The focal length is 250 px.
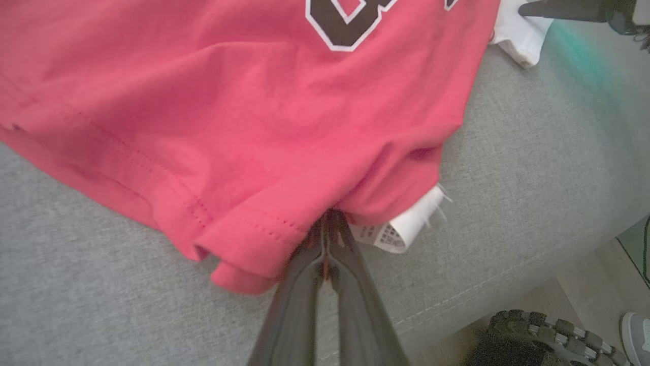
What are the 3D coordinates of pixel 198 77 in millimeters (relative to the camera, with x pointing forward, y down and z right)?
(121, -58, -62)

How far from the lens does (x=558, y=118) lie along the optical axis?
20.8 centimetres

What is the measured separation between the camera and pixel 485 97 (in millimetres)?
190

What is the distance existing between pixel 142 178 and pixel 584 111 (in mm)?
359

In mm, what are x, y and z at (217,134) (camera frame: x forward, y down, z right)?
(127, -30, -55)

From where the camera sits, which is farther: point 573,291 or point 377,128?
point 573,291

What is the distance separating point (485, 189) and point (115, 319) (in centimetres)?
21.7

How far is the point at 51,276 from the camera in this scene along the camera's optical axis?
9.9cm

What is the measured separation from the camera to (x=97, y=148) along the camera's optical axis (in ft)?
0.35

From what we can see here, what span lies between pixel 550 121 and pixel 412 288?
0.638ft

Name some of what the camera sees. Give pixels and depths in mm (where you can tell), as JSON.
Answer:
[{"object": "dark treaded wheel", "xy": [532, 336], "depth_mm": 370}, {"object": "shoe", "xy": [635, 330]}, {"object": "red hem", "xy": [244, 239], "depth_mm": 80}, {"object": "white label", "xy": [401, 229]}]

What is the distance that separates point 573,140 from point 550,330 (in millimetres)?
319

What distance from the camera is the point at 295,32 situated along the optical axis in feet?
0.46

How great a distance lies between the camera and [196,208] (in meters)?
0.11

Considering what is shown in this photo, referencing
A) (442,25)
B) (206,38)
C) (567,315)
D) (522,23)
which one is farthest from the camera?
(567,315)

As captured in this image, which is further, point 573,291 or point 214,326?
point 573,291

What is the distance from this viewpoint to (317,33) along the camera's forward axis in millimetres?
142

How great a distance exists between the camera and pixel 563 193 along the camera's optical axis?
0.620ft
